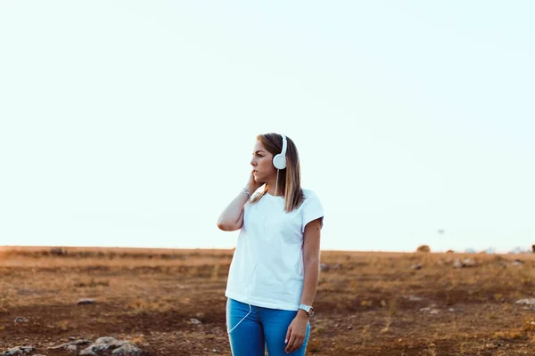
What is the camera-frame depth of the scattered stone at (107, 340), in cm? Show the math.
Edges: (95, 340), (117, 340)
Physical span parallel to the image plane ~ 33.5 cm
Apparent span = 117 - 95 = 22 px
Focal length ~ 570 px
Depth = focal length * physical span / apparent span = 570 * 33.5 / 22 = 868.0 cm
